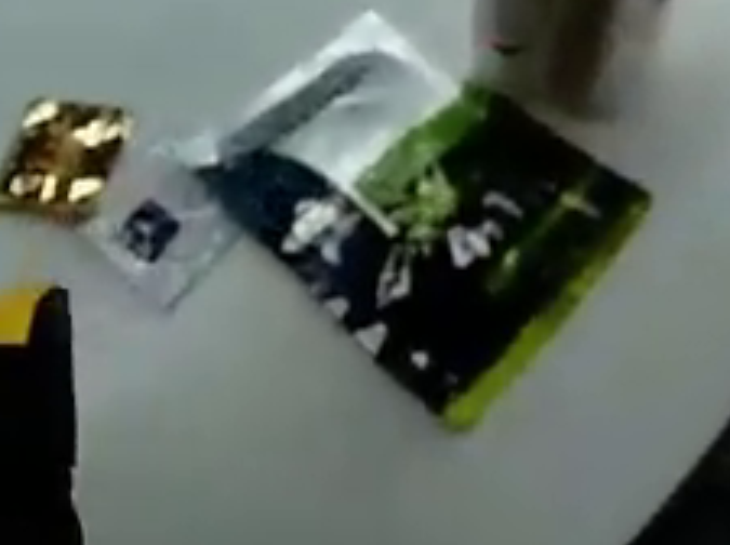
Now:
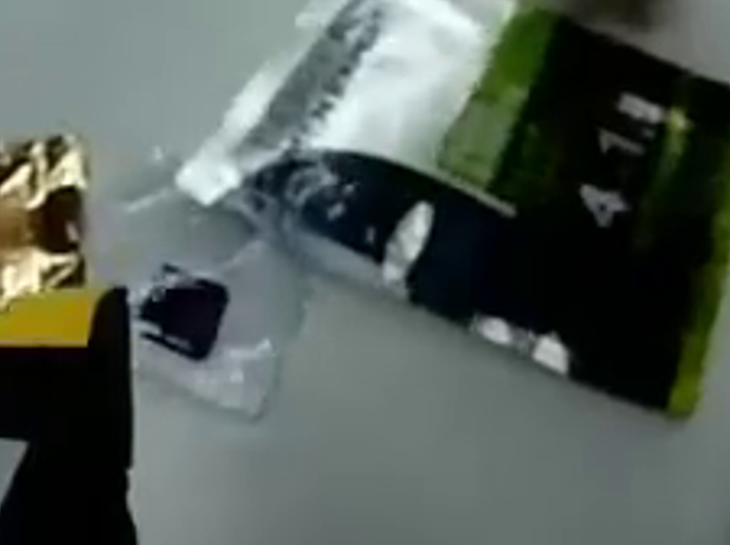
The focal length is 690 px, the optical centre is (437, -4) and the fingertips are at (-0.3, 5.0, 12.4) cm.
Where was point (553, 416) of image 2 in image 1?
[363, 393]
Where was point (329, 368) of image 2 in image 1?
[227, 297]
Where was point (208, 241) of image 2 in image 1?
[184, 193]
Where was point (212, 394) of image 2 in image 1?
[143, 283]
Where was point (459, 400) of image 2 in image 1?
[300, 353]
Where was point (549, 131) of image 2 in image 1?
[450, 180]
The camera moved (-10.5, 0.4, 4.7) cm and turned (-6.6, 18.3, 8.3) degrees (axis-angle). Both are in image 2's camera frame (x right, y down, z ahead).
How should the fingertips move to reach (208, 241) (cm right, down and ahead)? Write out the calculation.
In image 1: (184, 193)
Lens distortion: large, but it has little effect on this depth
Without the rotation = (184, 193) rotated by (6.6, -18.3, -8.3) degrees = (-62, 194)
Parallax in x = -62 - 208 = -270 px
Pixels from centre = -62 - 437 = -499 px
Depth = (focal length * move right - pixels from centre * move ahead) / parallax = (690 * (-10.5) - (-499) * 4.7) / (-270) = (-7245 - (-2345.3)) / (-270) = -4899.7 / (-270) = 18.1 cm
Right of the camera ~ -6.6 cm
Down from the camera ~ 7.0 cm
From the fingertips = (right, down, depth) - fingertips = (-6.6, 7.0, 18.1) - (-0.3, 5.0, 12.4) = (-6.3, 2.0, 5.7) cm
Between the fingers? no
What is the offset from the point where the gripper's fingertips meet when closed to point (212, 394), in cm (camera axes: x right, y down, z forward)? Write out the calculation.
In image 1: (143, 283)
Lens distortion: large, but it has little effect on this depth
Without the rotation = (143, 283) rotated by (6.6, -18.3, -8.3) degrees = (-94, 303)
Parallax in x = -94 - 212 = -306 px
Pixels from centre = -94 - 437 = -531 px
Depth = (focal length * move right - pixels from centre * move ahead) / parallax = (690 * (-10.5) - (-531) * 4.7) / (-306) = (-7245 - (-2495.7)) / (-306) = -4749.3 / (-306) = 15.5 cm
Right of the camera ~ -6.0 cm
Down from the camera ~ 10.6 cm
From the fingertips = (right, down, depth) - fingertips = (-6.0, 10.6, 15.5) - (-0.3, 5.0, 12.4) = (-5.7, 5.6, 3.1) cm
Between the fingers? no
